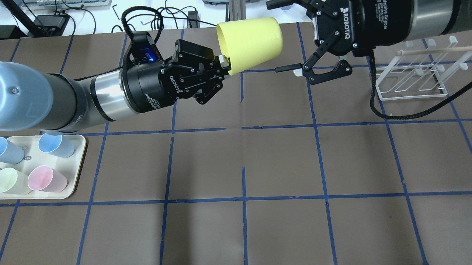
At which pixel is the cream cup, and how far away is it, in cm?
(12, 181), 78.9 cm
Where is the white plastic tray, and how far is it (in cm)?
(34, 156), 87.7 cm
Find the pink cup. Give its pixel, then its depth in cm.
(42, 178), 80.6 cm
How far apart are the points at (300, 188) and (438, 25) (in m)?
0.568
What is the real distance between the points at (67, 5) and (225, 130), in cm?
110.0
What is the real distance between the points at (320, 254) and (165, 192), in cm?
48.9
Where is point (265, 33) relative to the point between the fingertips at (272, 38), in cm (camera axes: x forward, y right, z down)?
-2.2, -1.3, 0.1
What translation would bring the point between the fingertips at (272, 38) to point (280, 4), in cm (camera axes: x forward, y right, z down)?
-1.2, 0.9, -4.4
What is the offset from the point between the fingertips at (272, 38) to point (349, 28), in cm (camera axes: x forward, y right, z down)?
-3.5, 9.8, -0.1
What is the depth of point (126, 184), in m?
0.827
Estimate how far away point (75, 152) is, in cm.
87.8
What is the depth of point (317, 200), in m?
0.769
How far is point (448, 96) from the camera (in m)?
0.900
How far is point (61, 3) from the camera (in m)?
1.265
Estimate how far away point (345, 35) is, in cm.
35.0
